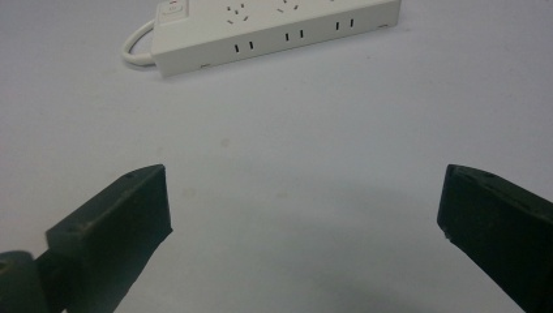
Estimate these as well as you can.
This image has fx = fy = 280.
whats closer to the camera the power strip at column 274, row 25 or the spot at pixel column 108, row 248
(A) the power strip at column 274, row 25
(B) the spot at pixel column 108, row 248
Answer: B
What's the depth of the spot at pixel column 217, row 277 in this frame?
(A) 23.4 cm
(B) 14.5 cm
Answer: B
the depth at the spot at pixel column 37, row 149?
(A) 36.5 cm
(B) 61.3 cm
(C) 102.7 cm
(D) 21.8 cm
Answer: D
